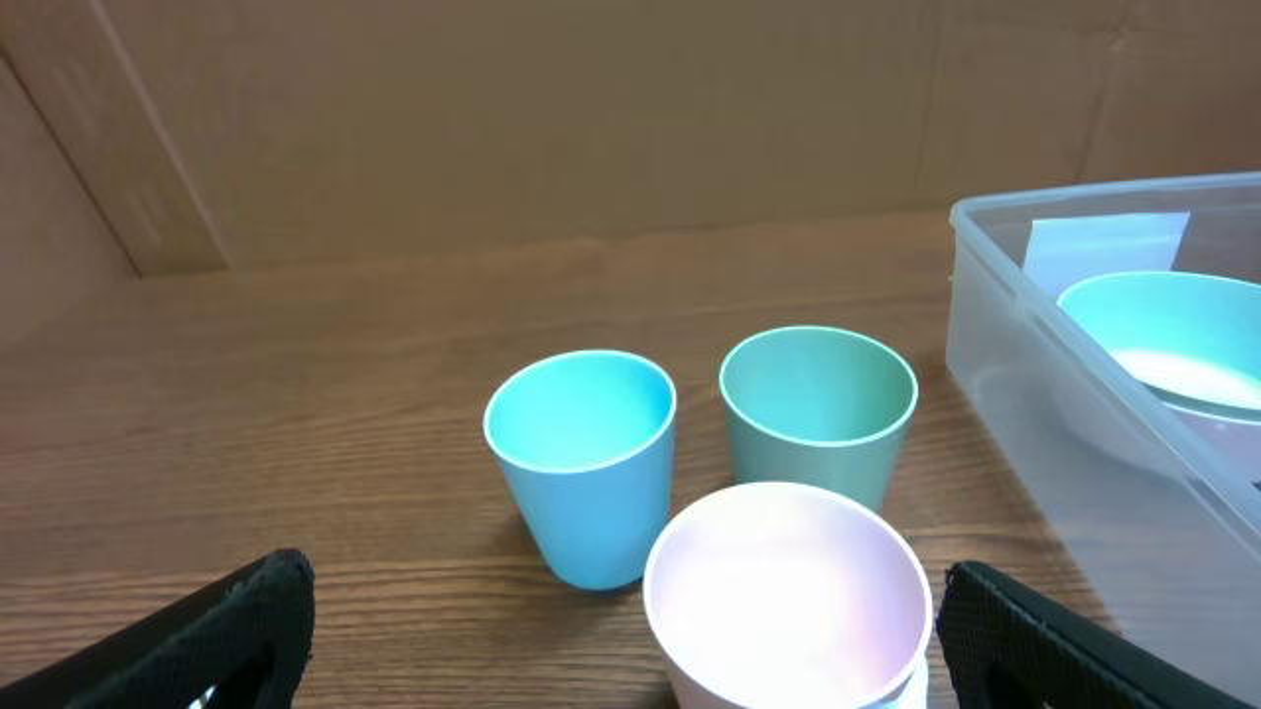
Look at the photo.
> Does a band rising from the image's bottom edge touch the green cup at <820, 390> before it touches the pink cup at <785, 581>?
no
> In a frame centered on the blue cup at <580, 412> with image x pointing right, is the x coordinate of the pink cup at <785, 581> negative or positive?
positive
> Rotate the picture 90 degrees clockwise. Does the green cup at <820, 390> end up below or above the blue cup at <580, 412>?
below
